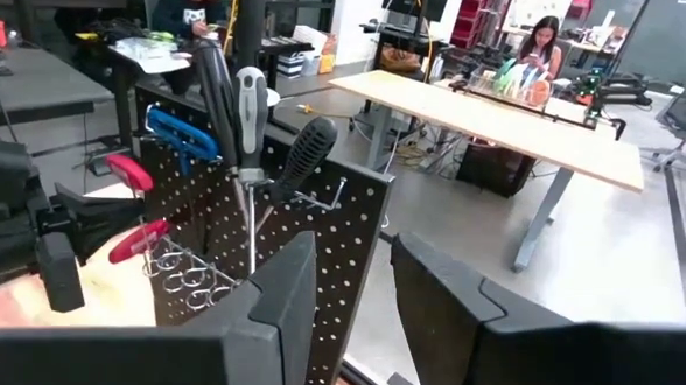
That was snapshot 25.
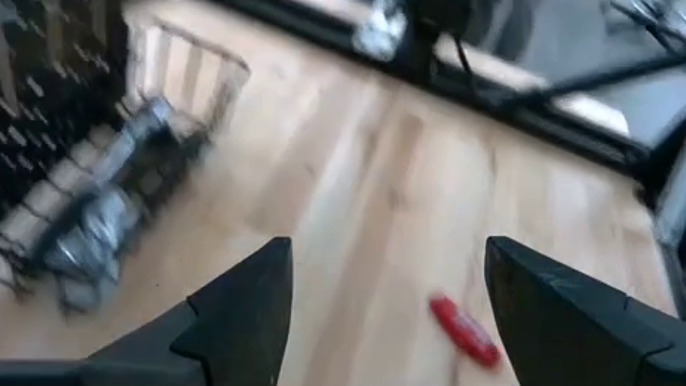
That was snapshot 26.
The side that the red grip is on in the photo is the right.
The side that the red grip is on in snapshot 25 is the left.
